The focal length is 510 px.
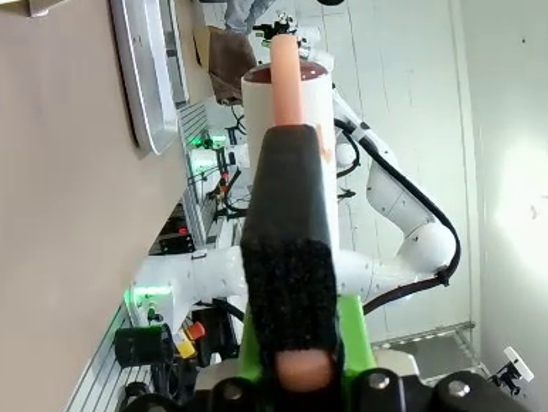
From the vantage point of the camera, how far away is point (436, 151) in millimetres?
4071

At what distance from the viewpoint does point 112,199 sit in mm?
674

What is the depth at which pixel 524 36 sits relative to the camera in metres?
2.892

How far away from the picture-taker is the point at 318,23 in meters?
3.854

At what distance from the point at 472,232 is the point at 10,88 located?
4361 mm

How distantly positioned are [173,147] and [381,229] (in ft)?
10.220

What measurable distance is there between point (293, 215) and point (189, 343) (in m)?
1.244

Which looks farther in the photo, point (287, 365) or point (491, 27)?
point (491, 27)

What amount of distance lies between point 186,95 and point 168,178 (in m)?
1.271

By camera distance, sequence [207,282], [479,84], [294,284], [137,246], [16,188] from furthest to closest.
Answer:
[479,84], [207,282], [137,246], [16,188], [294,284]

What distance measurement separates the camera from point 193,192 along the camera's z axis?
2.345m

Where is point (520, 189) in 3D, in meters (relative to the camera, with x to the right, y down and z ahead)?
(1.751, -0.113, 3.362)

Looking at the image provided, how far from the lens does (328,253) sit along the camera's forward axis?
9.9 cm

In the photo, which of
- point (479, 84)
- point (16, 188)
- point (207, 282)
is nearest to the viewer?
point (16, 188)

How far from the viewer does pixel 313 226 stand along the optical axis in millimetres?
101

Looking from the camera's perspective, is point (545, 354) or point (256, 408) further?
point (545, 354)

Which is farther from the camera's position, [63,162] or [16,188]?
[63,162]

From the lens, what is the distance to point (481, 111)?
147.93 inches

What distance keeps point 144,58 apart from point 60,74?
44.2 cm

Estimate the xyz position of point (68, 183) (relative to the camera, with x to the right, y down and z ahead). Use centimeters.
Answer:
(-22.5, -2.3, 53.1)

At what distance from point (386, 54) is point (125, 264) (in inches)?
142.31

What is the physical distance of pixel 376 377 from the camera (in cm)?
10.5

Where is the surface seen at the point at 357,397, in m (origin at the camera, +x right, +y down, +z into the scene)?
(0.017, 0.040, 0.102)
